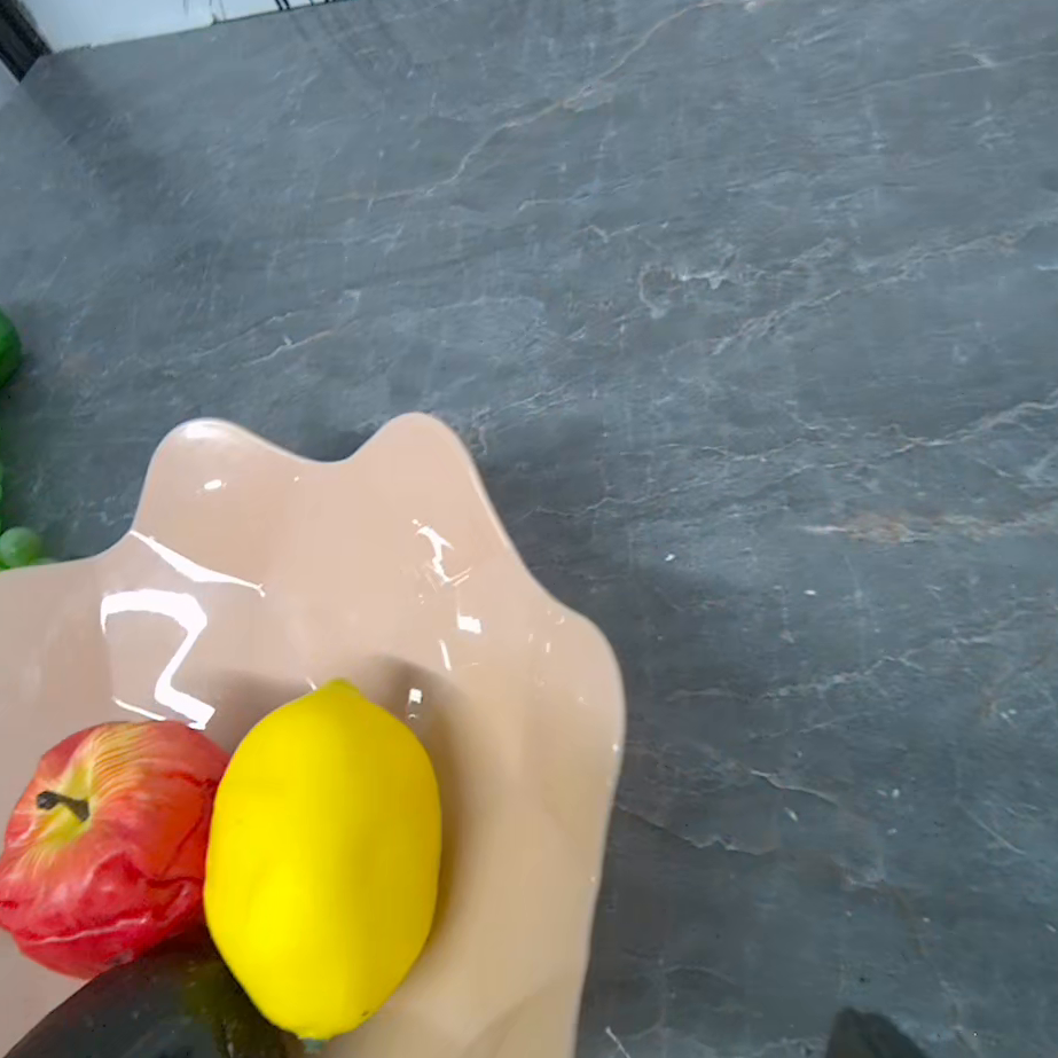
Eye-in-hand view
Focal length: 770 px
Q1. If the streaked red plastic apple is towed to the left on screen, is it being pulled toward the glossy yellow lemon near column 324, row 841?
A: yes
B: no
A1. B

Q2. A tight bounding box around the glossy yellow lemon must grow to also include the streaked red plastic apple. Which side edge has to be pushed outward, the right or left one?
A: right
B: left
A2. B

